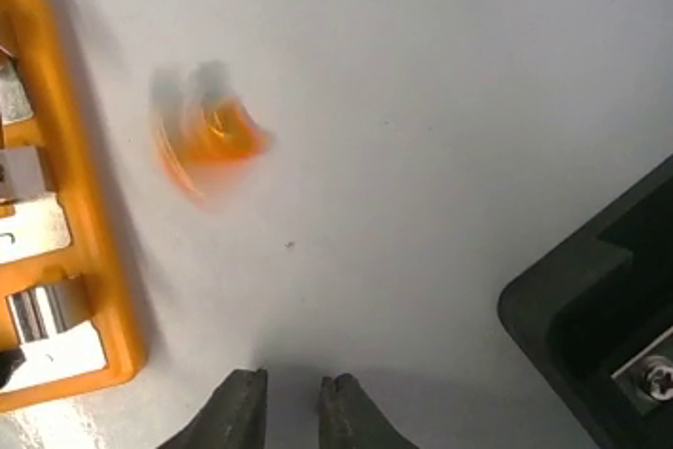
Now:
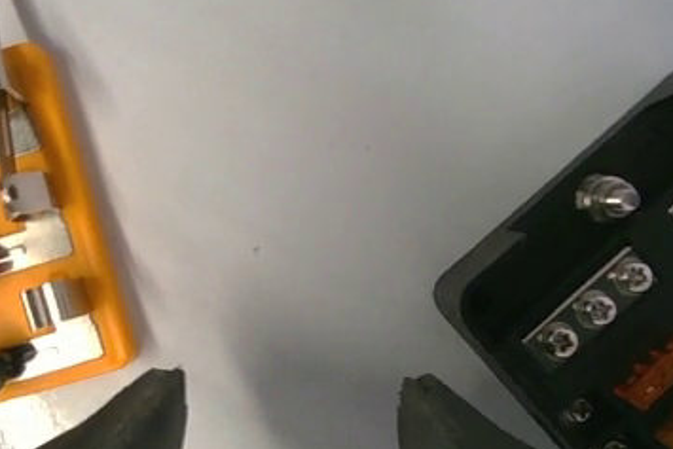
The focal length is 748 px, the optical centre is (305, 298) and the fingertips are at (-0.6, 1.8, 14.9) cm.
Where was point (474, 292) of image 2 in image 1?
[566, 318]
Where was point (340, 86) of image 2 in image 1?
[396, 52]
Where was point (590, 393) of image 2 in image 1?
out of view
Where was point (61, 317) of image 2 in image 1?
[56, 326]
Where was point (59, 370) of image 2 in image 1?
[54, 381]
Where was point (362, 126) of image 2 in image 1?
[421, 104]
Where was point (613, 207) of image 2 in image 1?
out of view
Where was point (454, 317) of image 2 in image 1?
[532, 344]
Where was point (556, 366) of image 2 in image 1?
[650, 408]
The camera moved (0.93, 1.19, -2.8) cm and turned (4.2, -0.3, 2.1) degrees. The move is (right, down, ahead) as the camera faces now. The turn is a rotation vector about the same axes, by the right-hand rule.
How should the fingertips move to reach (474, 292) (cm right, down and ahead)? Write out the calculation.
Same point in image 1: (566, 318)
Lens distortion: small
Corrected for the turn = (566, 318) rotated by (-4.2, 0.3, -2.1) degrees = (573, 363)
Disparity in x = 573 - 474 = 99 px
Pixels from centre = 573 - 305 = 268 px
Depth = (focal length * move right - pixels from centre * move ahead) / disparity = (748 * 0.93 - 268 * (-2.8)) / 99 = (695.64 - (-750.4)) / 99 = 1446.04 / 99 = 14.6 cm
Right of the camera = (x - centre x) * depth / focal length = (474 - 305) * 14.6 / 748 = 3.3 cm
Down from the camera = (y - centre y) * depth / focal length = (292 - 298) * 14.6 / 748 = -0.1 cm
From the fingertips = (right, down, depth) - fingertips = (3.3, -0.1, 14.6) - (-0.6, 1.8, 14.9) = (3.9, -1.9, -0.3) cm
Between the fingers? maybe
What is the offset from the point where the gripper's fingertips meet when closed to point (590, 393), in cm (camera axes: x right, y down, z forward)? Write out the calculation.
Same point in image 1: out of view, so can't triangulate
Depth by eye: about 15.5 cm
Right of the camera = (x - centre x) * depth / focal length = (590 - 305) * 15.5 / 748 = 5.9 cm
Down from the camera = (y - centre y) * depth / focal length = (393 - 298) * 15.5 / 748 = 2.0 cm
From the fingertips = (right, down, depth) - fingertips = (5.9, 2.0, 15.5) - (-0.6, 1.8, 14.9) = (6.5, 0.2, 0.6) cm
Between the fingers? no
